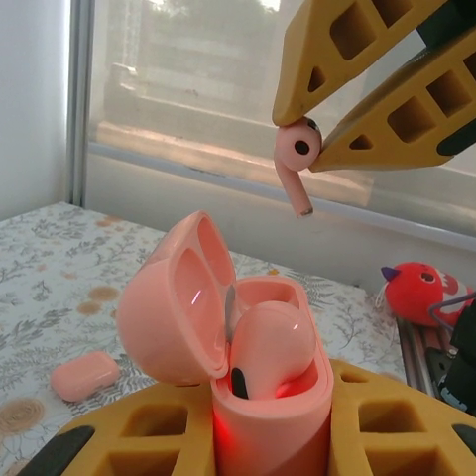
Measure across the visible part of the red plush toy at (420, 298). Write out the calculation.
True size ≈ 9.3 cm
Opposite edges: (410, 320), (434, 268)
Apparent size = √((434 - 410)² + (320 - 268)²) = 57 px
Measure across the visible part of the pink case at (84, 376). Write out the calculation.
True size ≈ 3.9 cm
Opposite edges: (76, 359), (93, 393)
Apparent size = √((93 - 76)² + (393 - 359)²) = 38 px
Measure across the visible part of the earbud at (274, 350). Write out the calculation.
True size ≈ 1.5 cm
Opposite edges: (230, 350), (314, 350)
Apparent size = 314 - 230 = 84 px
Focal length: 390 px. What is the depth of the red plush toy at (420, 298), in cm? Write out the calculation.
Distance from the camera = focal length × true size / apparent size = 390 × 9.3 / 57 = 63.6 cm
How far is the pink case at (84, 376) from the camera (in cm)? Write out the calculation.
Distance from the camera = focal length × true size / apparent size = 390 × 3.9 / 38 = 40.0 cm
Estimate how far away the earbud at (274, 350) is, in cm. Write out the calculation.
Distance from the camera = focal length × true size / apparent size = 390 × 1.5 / 84 = 7.0 cm
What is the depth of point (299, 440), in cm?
6.3
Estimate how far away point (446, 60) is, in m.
0.10
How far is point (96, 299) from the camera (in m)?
0.53
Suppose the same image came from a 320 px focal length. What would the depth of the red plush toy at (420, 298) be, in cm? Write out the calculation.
Distance from the camera = focal length × true size / apparent size = 320 × 9.3 / 57 = 52.2 cm
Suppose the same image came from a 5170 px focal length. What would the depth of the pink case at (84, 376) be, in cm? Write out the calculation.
Distance from the camera = focal length × true size / apparent size = 5170 × 3.9 / 38 = 530.6 cm
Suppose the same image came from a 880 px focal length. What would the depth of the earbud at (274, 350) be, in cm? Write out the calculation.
Distance from the camera = focal length × true size / apparent size = 880 × 1.5 / 84 = 15.7 cm
